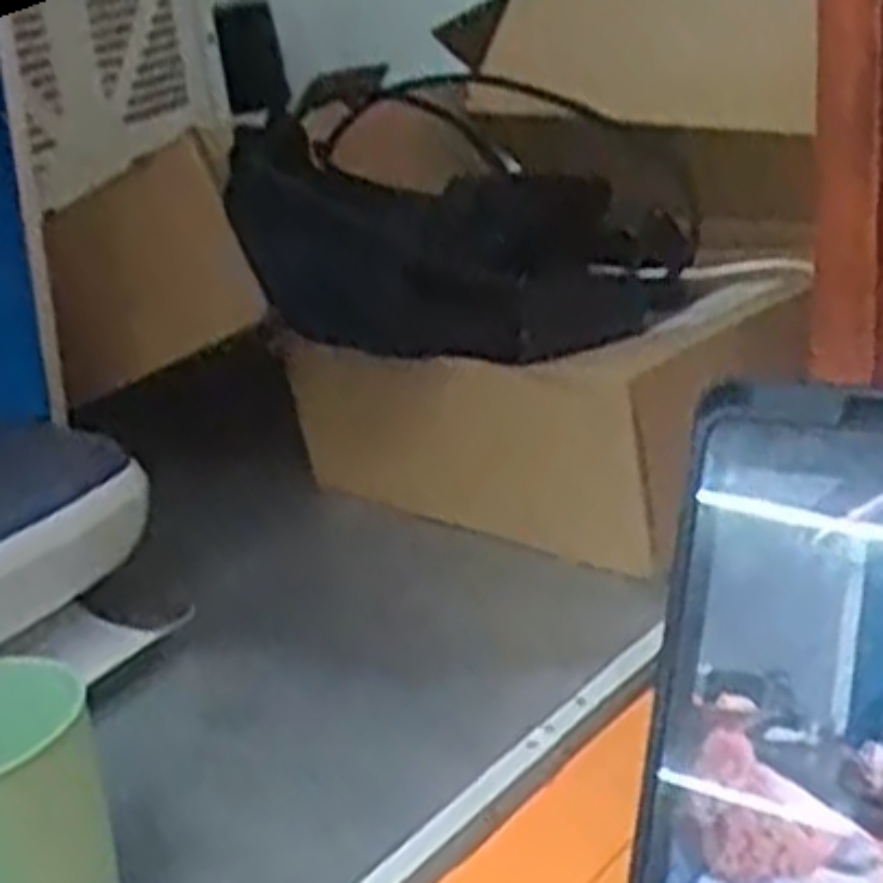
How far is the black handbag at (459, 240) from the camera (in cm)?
72.1
